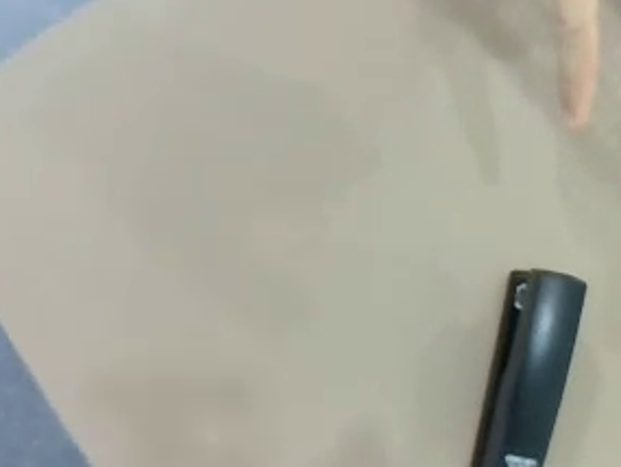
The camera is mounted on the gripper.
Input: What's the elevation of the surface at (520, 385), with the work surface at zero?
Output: It's 4.2 centimeters up.
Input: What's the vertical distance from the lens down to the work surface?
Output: It's 42.5 centimeters up.
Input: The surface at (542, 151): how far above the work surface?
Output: Its height is 0.0 centimeters.
